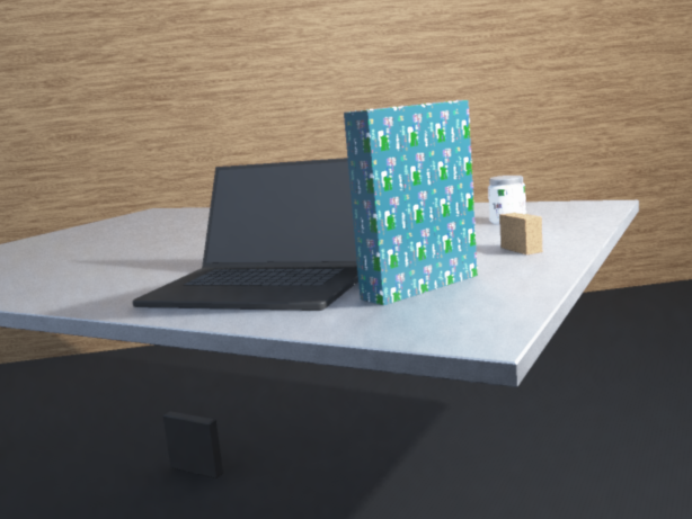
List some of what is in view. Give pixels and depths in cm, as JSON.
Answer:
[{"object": "jar", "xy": [505, 196], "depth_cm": 154.8}, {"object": "laptop", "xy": [272, 241], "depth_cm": 131.3}, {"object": "box", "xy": [411, 198], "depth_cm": 103.5}]

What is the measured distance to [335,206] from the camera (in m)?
1.286

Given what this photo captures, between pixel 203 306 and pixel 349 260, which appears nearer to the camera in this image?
pixel 203 306

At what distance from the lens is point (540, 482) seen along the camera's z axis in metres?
2.162

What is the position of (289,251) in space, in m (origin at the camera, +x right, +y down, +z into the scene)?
(-0.107, -0.015, 1.295)

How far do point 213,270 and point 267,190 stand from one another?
188mm

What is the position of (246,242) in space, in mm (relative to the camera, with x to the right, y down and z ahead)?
(-193, -33, 1331)

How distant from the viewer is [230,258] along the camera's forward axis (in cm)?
133.4

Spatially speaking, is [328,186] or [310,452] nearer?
[328,186]

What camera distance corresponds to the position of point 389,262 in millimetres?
1021

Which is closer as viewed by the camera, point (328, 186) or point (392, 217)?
point (392, 217)

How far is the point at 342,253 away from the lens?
49.47 inches

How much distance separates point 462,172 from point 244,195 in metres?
0.468

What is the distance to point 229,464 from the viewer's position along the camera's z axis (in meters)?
2.432

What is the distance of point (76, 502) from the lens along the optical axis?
2265 millimetres

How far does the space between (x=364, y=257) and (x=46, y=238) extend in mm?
1345

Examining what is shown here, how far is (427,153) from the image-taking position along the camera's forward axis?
104.5cm

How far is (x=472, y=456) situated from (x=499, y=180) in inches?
45.72
